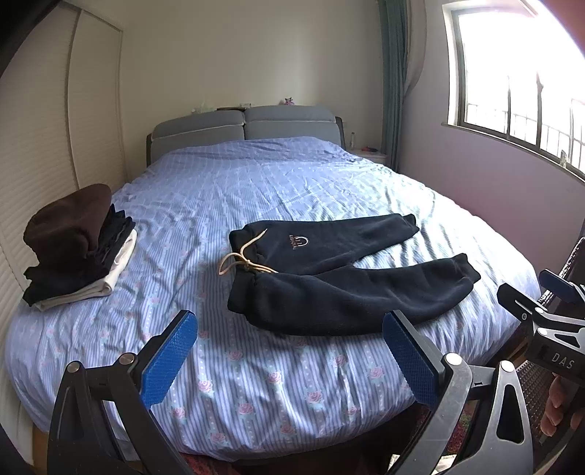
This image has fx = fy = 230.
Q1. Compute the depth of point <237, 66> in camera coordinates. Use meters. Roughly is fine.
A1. Roughly 1.66 meters.

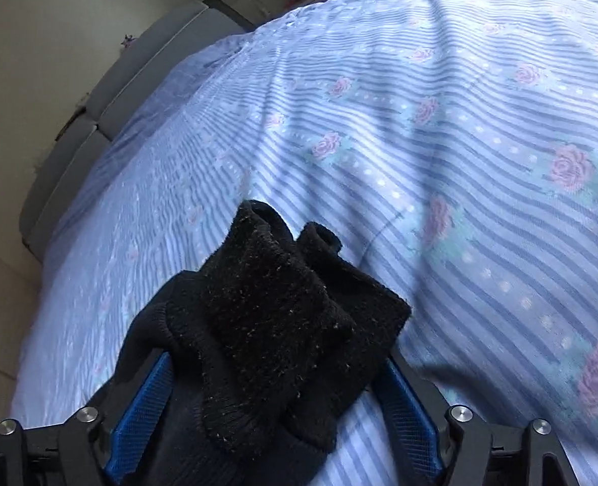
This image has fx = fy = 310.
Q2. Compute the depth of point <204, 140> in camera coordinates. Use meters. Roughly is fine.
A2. Roughly 0.35 meters.

